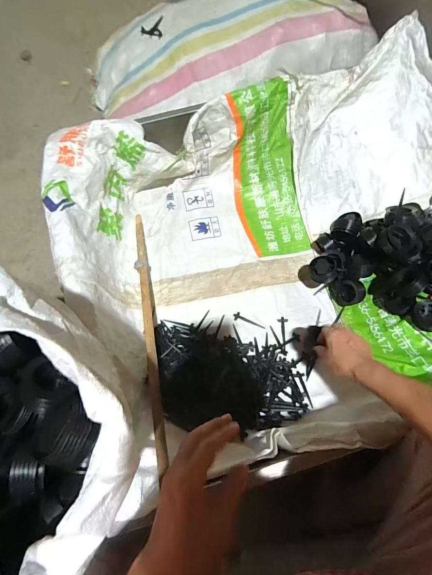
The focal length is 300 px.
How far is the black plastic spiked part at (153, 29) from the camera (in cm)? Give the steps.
Opposite edges: (160, 16), (160, 38)
Real size ≈ 6.5 cm
Size in the image = 38 - 16 = 22 px
Depth = focal length × real size / size in the image = 300 × 6.5 / 22 = 88.6 cm
